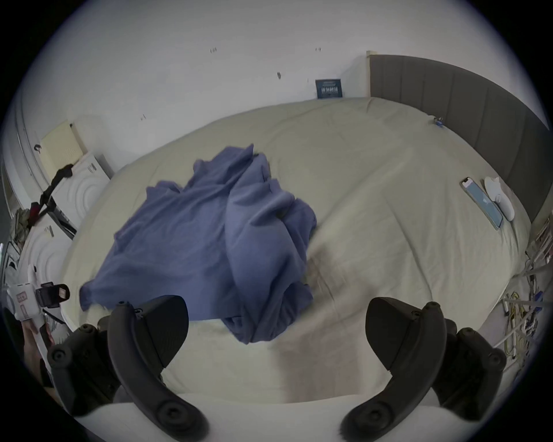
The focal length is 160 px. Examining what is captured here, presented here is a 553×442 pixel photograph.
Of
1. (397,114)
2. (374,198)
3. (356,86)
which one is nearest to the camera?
(374,198)

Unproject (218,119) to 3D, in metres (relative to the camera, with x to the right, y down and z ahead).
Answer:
(-0.355, -0.623, 0.837)

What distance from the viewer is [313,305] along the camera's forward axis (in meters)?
0.156

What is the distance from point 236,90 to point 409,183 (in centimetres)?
103.4

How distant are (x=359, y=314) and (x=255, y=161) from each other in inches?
11.73

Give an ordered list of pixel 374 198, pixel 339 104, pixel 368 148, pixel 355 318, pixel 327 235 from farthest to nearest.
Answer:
1. pixel 339 104
2. pixel 368 148
3. pixel 374 198
4. pixel 327 235
5. pixel 355 318

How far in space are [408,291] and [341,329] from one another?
0.091 m

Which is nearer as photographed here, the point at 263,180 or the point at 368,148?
the point at 263,180

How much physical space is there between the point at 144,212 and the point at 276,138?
1.299 feet

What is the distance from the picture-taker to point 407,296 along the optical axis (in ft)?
0.437

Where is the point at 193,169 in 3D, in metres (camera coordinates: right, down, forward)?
(-0.218, -0.137, 0.381)

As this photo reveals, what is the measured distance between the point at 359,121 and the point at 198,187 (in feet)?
1.625

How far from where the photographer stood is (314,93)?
2.708 feet

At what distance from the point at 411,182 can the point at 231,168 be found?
1.134 ft

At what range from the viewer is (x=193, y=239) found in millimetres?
228

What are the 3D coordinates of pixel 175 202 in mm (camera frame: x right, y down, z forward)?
(-197, -37, 279)

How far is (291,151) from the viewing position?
0.352 meters

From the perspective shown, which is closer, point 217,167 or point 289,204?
point 289,204

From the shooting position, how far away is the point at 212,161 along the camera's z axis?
371 mm

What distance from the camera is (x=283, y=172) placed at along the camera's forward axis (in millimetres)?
307

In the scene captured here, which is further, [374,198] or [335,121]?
[335,121]

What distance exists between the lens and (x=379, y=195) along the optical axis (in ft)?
0.746

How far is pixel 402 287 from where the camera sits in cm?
14.2
